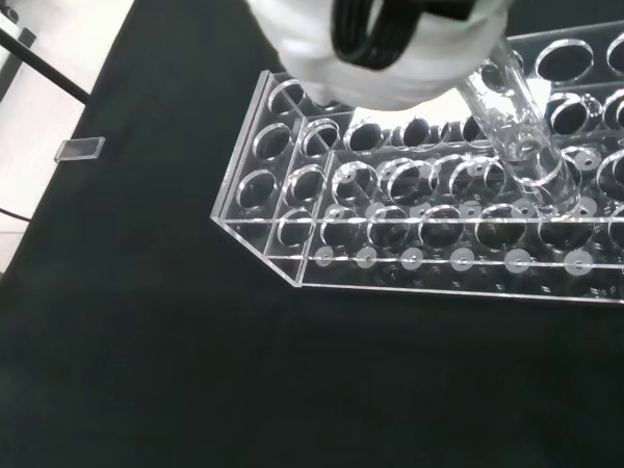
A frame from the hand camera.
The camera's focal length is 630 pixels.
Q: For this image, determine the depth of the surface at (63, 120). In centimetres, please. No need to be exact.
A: 202 centimetres
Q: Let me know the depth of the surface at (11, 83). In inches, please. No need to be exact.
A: 92 inches
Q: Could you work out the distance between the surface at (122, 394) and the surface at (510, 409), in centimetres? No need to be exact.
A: 20 centimetres
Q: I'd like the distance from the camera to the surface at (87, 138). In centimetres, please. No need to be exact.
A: 48 centimetres
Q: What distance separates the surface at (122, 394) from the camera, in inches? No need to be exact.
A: 14 inches
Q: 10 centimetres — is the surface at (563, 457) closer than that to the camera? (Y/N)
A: N
